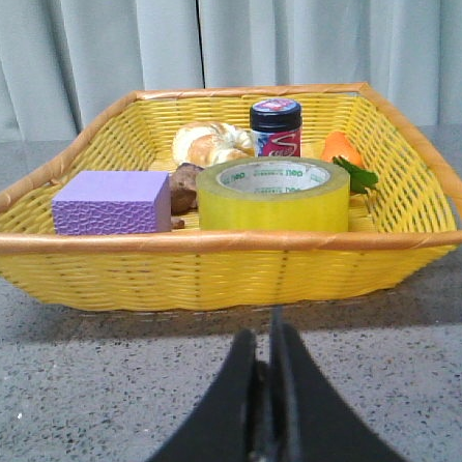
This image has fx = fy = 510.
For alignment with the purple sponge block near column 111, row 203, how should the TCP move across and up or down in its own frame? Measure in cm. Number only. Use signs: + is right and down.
[-9.0, 2.1]
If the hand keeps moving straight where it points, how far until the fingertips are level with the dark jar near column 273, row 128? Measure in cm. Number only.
35.4
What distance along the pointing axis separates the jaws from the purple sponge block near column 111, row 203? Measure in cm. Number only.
18.6
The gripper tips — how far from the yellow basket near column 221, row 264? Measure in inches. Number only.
6.0
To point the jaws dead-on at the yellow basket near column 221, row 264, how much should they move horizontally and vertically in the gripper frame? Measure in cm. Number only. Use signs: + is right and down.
[-2.3, 4.2]
